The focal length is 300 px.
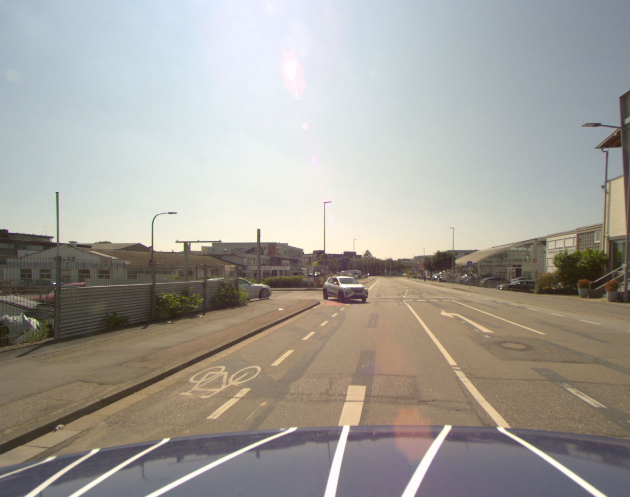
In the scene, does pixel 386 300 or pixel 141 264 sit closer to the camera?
pixel 386 300

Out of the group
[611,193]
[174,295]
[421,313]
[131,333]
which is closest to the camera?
[131,333]

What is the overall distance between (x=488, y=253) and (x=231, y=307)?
7002cm

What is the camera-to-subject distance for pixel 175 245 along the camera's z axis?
13.9m

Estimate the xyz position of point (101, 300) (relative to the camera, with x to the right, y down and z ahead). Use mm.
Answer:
(-4869, 1253, 7456)

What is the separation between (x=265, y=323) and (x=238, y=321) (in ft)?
2.96

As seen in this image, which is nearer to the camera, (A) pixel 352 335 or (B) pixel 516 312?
(A) pixel 352 335

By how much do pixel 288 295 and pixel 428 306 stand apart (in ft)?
41.8

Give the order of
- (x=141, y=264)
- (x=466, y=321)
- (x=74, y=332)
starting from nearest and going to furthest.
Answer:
(x=74, y=332), (x=466, y=321), (x=141, y=264)

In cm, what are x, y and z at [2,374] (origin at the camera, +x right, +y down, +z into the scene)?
(-469, 194, 493)

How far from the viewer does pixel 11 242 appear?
55.1m

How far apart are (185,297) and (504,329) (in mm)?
10605

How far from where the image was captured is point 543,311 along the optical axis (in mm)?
14578

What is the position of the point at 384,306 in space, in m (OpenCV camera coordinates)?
(4.12, 3.40, 17.00)

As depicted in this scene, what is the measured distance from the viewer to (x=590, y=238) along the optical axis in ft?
126

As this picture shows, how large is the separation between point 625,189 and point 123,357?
27061 millimetres

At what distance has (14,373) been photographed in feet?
16.4

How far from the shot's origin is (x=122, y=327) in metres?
7.85

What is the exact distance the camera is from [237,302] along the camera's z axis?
1292 cm

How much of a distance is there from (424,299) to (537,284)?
9870 millimetres

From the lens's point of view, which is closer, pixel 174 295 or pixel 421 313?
pixel 174 295

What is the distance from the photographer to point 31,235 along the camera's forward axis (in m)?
61.6

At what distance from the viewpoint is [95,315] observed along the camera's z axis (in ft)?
24.0
